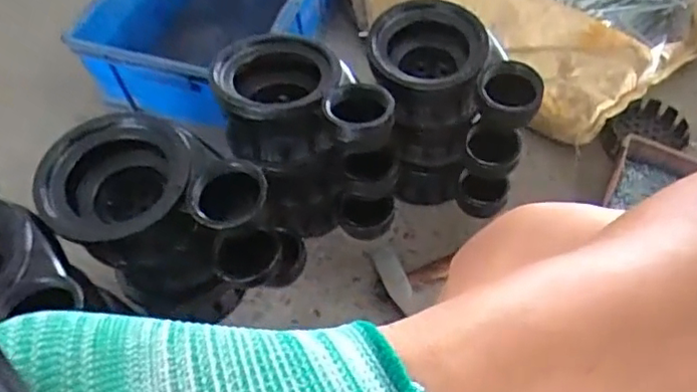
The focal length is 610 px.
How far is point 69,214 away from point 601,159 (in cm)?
71.8

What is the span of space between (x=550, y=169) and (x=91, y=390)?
88.0cm

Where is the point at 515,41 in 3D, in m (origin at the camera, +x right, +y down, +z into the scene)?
(0.282, -0.260, 0.996)

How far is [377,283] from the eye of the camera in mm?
812

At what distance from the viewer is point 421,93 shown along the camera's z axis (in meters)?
0.713

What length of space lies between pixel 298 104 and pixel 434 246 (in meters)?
0.302

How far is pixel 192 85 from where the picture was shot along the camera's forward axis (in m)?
0.911

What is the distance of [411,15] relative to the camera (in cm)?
73.9

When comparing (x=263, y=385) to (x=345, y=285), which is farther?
(x=345, y=285)

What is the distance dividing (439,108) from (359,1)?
446 millimetres

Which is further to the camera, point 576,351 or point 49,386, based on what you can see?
point 576,351

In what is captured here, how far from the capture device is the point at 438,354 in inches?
5.99

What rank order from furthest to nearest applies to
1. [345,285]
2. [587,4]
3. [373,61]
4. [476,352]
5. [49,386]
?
[587,4] → [345,285] → [373,61] → [476,352] → [49,386]

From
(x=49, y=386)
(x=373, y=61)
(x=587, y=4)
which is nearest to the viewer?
(x=49, y=386)

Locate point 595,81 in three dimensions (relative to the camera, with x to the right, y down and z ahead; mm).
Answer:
(401, -186, 947)

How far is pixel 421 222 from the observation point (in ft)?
2.925

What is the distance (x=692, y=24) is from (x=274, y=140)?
0.796 meters

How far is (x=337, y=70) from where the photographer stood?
0.732 meters

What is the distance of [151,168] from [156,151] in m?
0.022

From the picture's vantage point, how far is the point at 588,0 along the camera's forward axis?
1.064m

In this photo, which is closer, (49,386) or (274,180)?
(49,386)

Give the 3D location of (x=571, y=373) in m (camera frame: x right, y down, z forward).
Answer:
(0.064, 0.051, 0.169)

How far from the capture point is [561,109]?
0.905 m
